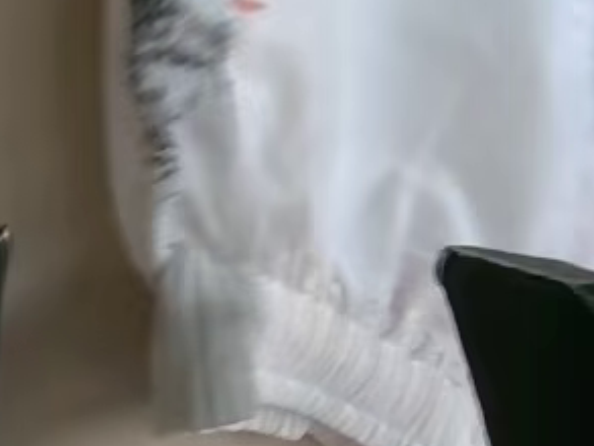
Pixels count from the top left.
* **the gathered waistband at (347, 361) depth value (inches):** 6
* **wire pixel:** Not visible
